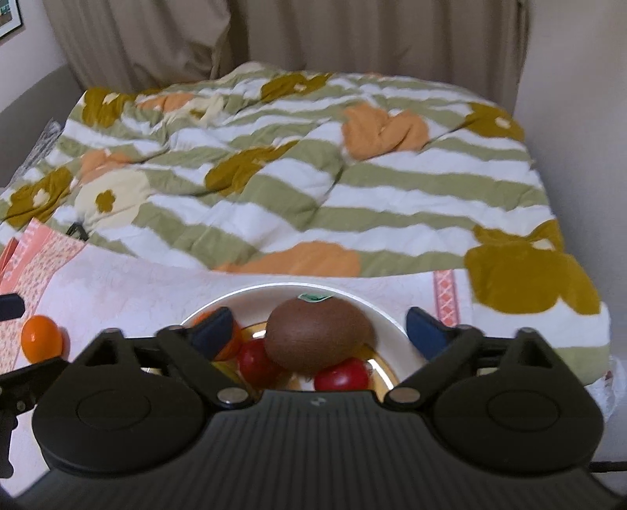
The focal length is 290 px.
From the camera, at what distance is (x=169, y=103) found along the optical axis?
843 mm

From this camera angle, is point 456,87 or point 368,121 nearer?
point 368,121

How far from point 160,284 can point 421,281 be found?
0.810 feet

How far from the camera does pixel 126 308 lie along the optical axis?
234 mm

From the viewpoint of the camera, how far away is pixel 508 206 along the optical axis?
0.49 m

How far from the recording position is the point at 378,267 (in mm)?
400

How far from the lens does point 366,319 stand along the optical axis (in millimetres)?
175

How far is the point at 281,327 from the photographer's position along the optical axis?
0.543 feet

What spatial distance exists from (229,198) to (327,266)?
0.26 m

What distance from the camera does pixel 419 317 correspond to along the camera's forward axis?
0.401ft

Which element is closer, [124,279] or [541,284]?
[124,279]

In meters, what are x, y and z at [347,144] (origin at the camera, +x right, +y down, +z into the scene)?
(0.066, -0.211, 0.613)

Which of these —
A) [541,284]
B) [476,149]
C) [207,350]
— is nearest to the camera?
[207,350]

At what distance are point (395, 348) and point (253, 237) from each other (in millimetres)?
346

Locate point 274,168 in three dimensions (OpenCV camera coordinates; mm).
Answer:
(-83, -142, 556)

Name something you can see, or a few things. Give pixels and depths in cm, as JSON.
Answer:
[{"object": "brown kiwi", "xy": [319, 339], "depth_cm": 15.7}, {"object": "white bowl", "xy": [353, 298], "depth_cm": 18.8}]

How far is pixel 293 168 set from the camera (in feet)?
1.83

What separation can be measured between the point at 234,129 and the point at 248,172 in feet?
0.83
